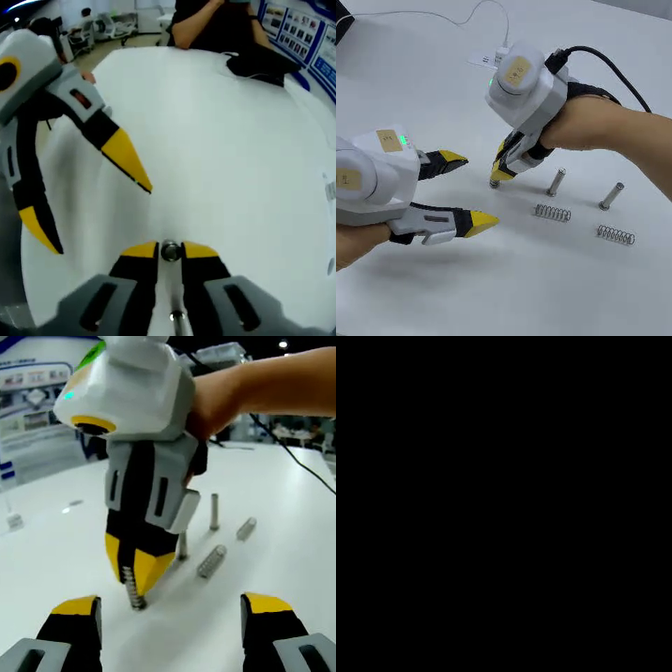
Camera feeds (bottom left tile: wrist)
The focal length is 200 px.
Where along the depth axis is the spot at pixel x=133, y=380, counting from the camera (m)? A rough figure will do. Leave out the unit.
0.08

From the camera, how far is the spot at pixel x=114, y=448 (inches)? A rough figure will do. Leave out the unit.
6

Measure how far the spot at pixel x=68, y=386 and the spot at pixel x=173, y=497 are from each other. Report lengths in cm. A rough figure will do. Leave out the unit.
10

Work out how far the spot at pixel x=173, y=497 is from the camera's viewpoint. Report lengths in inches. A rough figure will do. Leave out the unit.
5

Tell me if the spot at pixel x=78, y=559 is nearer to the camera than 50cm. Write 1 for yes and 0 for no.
1

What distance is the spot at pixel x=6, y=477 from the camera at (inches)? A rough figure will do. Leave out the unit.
59

